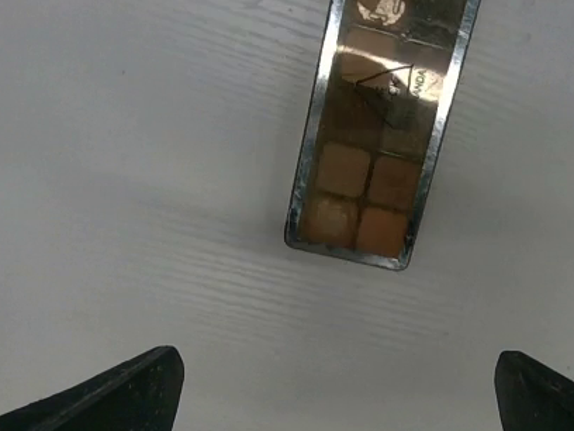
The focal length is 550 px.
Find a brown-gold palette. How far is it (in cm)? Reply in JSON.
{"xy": [403, 6], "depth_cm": 19.1}
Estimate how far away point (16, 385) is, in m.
0.244
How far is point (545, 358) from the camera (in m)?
0.246
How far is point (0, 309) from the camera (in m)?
0.231
